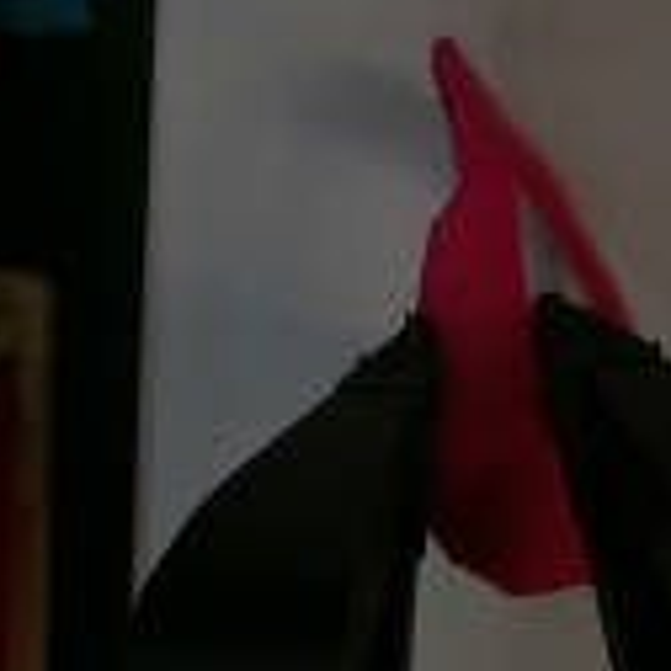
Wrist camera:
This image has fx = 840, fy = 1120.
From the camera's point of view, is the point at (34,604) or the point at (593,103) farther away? The point at (34,604).
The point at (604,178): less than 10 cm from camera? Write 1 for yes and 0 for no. 0
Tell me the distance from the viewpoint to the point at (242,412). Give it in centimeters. 26.2 cm.
